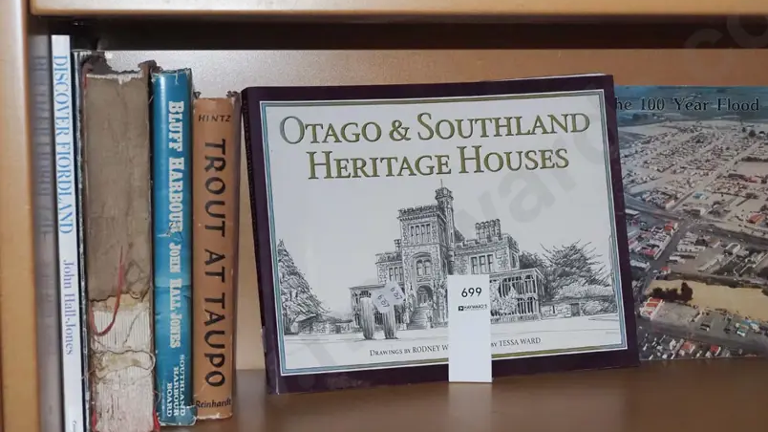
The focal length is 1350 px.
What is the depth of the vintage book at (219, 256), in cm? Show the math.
Edges: (217, 98), (215, 419)
Actual size ≈ 24.1 cm
Apparent size = √((217 − 215)² + (419 − 98)²) = 321 px
Distance from the camera = focal length × actual size ÷ apparent size = 1350 × 24.1 ÷ 321 = 101.4 cm
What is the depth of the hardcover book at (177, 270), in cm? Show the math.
Edges: (170, 70), (175, 427)
Actual size ≈ 26.6 cm
Apparent size = √((175 − 170)² + (427 − 70)²) = 357 px
Distance from the camera = focal length × actual size ÷ apparent size = 1350 × 26.6 ÷ 357 = 100.6 cm
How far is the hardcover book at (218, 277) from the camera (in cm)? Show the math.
Edges: (216, 96), (214, 420)
Actual size ≈ 24.4 cm
Apparent size = √((216 − 214)² + (420 − 96)²) = 324 px
Distance from the camera = focal length × actual size ÷ apparent size = 1350 × 24.4 ÷ 324 = 101.7 cm
